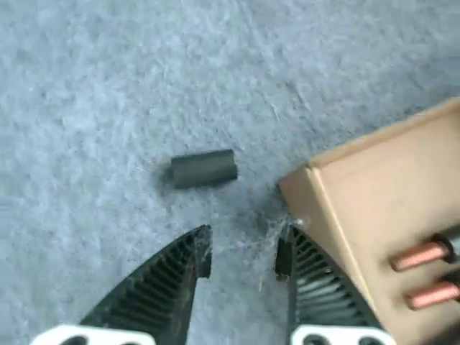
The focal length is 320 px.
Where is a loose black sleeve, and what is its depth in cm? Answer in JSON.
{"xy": [204, 167], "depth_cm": 16.9}
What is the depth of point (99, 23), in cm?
19.1
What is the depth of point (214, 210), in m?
0.18
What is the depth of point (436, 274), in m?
0.18
